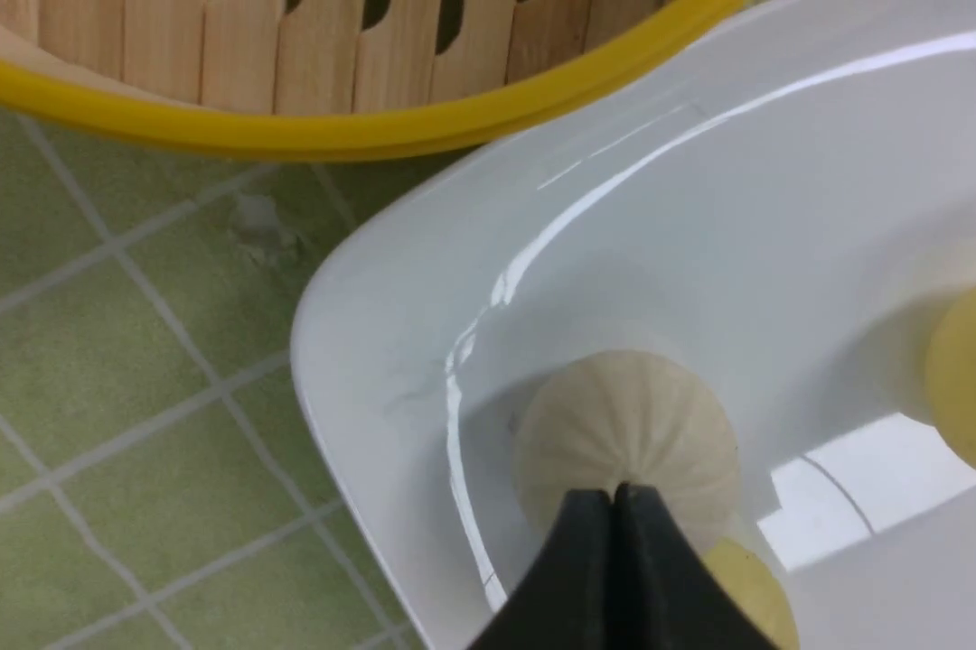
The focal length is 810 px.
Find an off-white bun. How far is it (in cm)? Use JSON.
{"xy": [624, 424], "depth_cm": 16.8}
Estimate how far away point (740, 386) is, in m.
0.208
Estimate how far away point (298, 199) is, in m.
0.185
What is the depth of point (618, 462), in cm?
16.6
